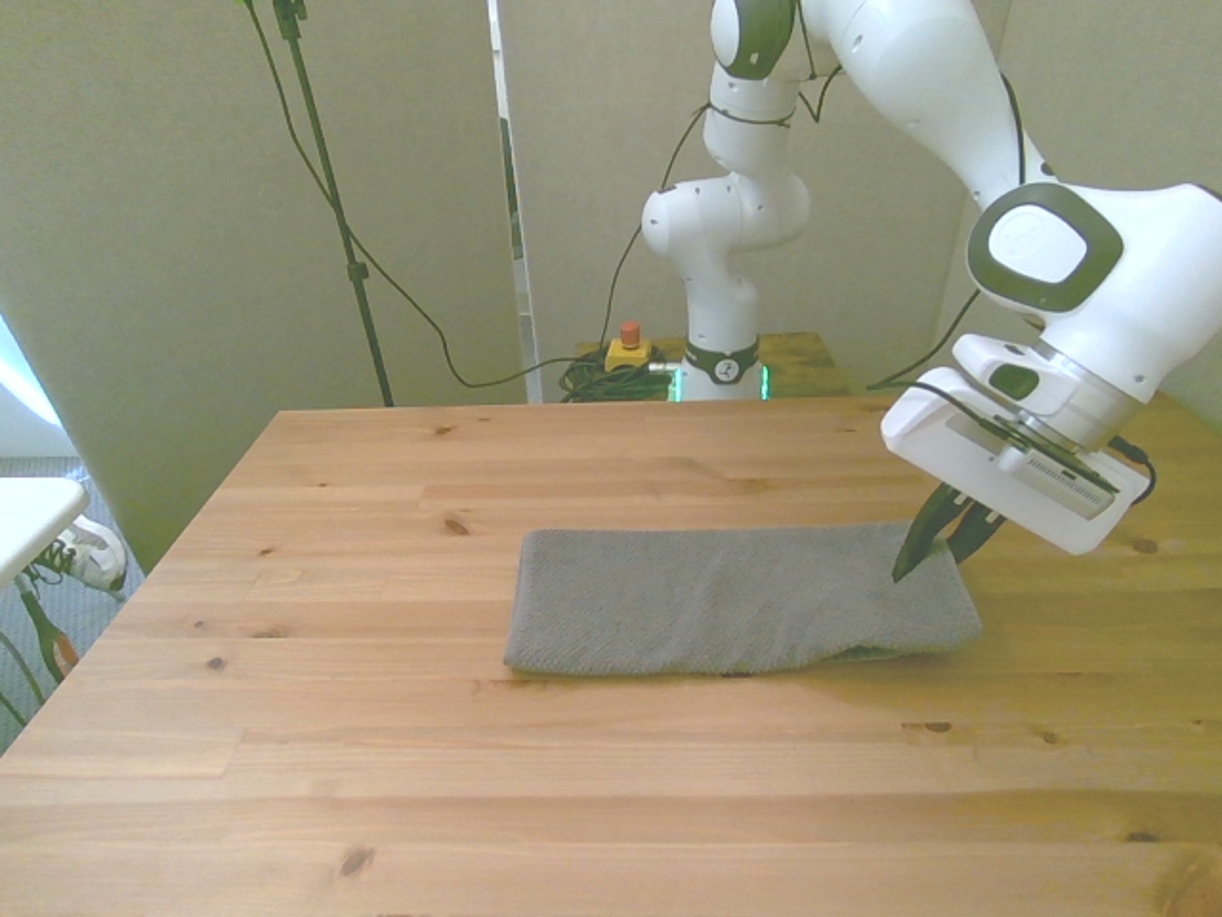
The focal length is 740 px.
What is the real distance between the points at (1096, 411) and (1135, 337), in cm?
5.4
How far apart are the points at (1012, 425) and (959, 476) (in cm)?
5.4
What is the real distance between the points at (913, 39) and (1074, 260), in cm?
24.2
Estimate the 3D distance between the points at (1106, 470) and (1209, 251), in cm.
16.7
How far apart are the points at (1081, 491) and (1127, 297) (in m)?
0.155
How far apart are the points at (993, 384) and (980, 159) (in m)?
0.267
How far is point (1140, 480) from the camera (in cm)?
57.8
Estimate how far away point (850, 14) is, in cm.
64.9
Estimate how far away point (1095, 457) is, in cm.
56.1
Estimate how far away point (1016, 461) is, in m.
0.570
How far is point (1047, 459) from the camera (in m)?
0.568
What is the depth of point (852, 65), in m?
0.663
